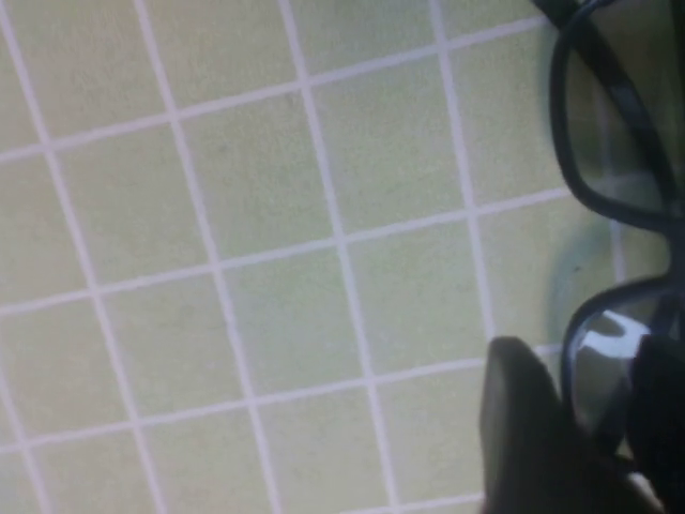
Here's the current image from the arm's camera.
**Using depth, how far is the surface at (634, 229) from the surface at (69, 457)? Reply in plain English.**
About 7.7 inches, straight-line.

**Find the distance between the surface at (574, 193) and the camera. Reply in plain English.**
Depth: 7.4 inches.

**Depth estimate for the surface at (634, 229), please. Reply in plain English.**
7.5 inches from the camera.

